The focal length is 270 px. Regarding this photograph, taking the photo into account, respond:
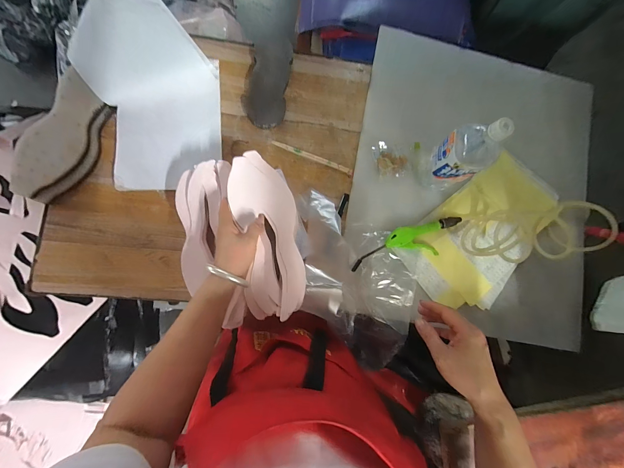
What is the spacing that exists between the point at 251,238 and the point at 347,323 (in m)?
0.293

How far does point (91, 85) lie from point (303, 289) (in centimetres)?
57.2

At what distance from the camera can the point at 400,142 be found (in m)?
0.626

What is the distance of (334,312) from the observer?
52.7 centimetres

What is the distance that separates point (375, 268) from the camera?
1.912 feet

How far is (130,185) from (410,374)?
2.331ft

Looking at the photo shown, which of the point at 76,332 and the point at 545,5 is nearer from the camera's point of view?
the point at 76,332

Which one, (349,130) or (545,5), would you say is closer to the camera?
(349,130)

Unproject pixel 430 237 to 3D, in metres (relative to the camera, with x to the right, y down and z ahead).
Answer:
(0.258, 0.007, 0.580)

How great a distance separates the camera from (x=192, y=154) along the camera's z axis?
22.53 inches

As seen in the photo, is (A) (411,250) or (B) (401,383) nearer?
(A) (411,250)

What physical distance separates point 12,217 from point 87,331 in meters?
0.380

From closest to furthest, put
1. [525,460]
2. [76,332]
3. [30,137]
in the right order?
[525,460] < [30,137] < [76,332]

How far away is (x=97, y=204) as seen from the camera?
21.29 inches

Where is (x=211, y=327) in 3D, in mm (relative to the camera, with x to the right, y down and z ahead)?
(-134, 125, 356)

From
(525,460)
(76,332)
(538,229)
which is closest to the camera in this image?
(525,460)

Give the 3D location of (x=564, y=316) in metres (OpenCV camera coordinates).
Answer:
(0.561, 0.183, 0.593)

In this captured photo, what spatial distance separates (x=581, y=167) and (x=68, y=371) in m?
1.477

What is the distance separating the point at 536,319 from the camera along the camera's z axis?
22.83 inches

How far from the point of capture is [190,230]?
0.457 metres

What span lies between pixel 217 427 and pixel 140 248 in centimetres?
43.2

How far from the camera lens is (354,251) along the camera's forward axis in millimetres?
567

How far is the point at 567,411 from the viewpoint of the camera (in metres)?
0.387
